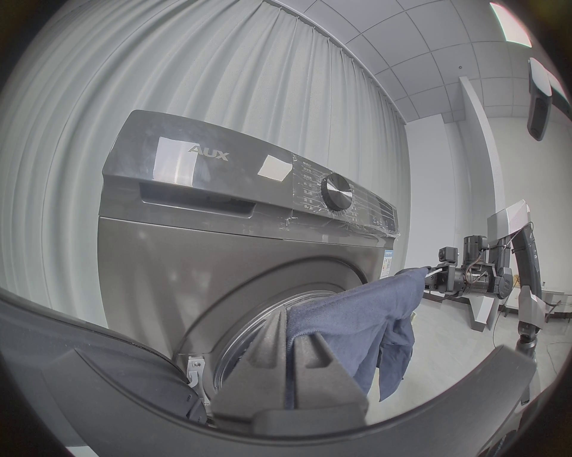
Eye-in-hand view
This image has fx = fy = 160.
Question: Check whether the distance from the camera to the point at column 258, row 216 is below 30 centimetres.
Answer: yes

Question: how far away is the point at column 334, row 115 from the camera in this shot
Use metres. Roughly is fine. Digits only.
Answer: 1.00

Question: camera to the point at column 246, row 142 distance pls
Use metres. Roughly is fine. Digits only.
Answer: 0.17

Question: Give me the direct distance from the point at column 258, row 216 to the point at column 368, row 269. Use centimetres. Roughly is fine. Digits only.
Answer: 28

